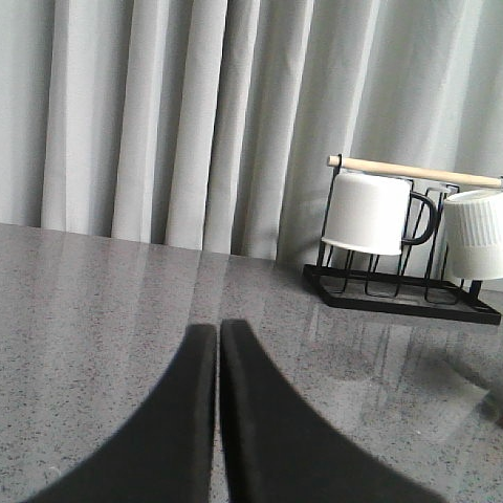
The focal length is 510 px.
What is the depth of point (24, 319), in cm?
47.7
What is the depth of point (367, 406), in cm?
41.6
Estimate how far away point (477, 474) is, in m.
0.35
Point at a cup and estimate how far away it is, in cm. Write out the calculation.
Position in the image: (483, 233)
Endpoints: (491, 189), (500, 277)
Span in pixels = √((500 − 491)² + (277 − 189)²) = 88 px
Physical span ≈ 10.5 cm
Distance = focal length × physical span / span in pixels = 510 × 10.5 / 88 = 60.9 cm
